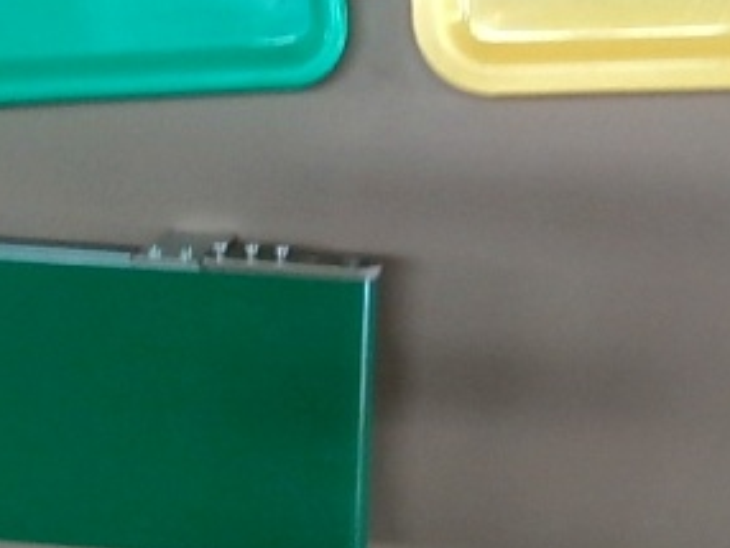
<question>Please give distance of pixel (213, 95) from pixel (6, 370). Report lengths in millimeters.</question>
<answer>Approx. 169 millimeters.</answer>
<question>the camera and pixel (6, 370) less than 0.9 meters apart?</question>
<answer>Yes.</answer>
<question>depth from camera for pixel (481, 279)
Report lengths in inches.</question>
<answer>Approx. 20.4 inches.</answer>
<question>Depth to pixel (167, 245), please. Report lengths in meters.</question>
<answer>Approx. 0.535 meters.</answer>
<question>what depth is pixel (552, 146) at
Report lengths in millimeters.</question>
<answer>Approx. 494 millimeters.</answer>
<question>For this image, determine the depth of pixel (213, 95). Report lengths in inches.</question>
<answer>Approx. 20.3 inches.</answer>
